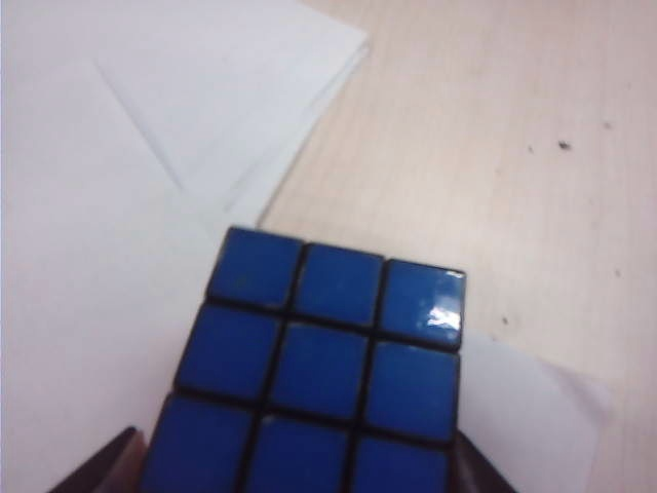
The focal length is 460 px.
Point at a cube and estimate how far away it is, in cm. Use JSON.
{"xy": [320, 367], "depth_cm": 9.4}
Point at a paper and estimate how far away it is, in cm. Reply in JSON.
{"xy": [532, 415], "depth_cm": 14.8}
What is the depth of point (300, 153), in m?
0.188
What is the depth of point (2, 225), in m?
0.169
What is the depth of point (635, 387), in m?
0.153
